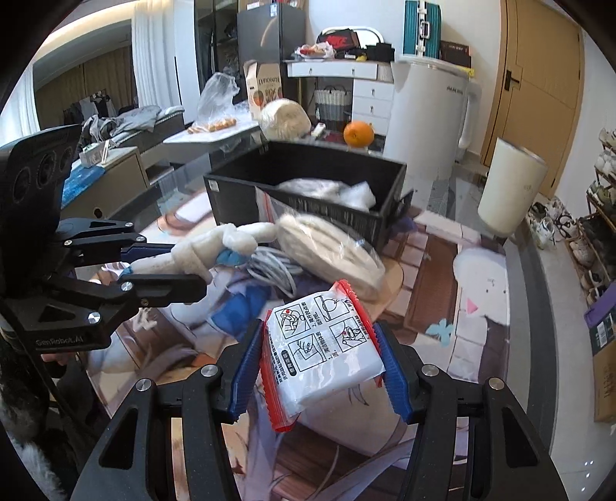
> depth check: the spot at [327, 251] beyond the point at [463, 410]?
yes
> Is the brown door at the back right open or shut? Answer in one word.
Shut
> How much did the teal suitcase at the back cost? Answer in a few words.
Can't tell from the photo.
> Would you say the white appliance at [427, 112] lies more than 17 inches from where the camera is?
no
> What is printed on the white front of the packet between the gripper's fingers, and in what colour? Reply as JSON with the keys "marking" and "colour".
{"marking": "small line drawings in boxes", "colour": "black"}
